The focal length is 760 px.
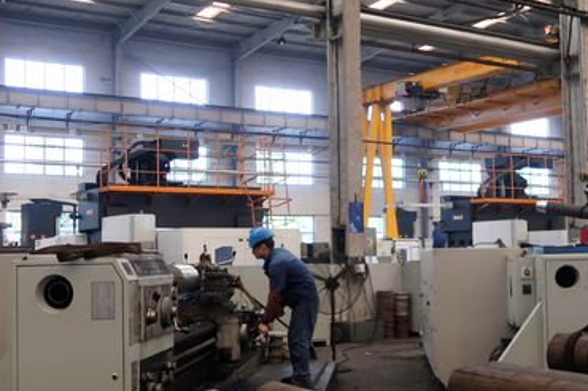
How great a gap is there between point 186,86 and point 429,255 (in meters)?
13.5

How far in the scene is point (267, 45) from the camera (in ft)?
63.5

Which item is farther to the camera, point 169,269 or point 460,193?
point 460,193

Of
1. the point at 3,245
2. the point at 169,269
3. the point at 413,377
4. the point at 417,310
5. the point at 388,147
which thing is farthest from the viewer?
the point at 388,147

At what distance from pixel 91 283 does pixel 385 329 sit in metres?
6.46

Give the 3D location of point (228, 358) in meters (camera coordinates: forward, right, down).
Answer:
(5.87, -0.50, 1.25)

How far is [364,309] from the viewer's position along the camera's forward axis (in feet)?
29.7

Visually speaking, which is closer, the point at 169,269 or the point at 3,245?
the point at 169,269

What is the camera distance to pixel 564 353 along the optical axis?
3.01m

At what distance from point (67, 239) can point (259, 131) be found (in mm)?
7790

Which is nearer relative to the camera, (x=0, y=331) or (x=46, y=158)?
(x=0, y=331)

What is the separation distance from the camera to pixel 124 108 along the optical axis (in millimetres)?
16057

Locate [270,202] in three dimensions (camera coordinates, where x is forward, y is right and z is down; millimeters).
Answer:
(16055, -457, 157)

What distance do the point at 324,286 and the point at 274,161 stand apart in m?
9.70

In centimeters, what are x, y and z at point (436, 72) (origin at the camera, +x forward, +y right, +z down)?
(1431, 272, -234)

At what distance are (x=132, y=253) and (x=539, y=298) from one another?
11.1ft

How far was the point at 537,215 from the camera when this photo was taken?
543 inches

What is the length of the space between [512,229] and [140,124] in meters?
8.68

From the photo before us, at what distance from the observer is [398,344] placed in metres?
9.20

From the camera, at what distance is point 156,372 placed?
416 centimetres

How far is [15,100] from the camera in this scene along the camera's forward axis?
15078 mm

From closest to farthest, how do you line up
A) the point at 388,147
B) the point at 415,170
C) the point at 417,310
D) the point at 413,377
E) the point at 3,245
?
the point at 413,377 < the point at 417,310 < the point at 3,245 < the point at 388,147 < the point at 415,170

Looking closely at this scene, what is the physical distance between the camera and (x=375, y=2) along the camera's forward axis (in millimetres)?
17026
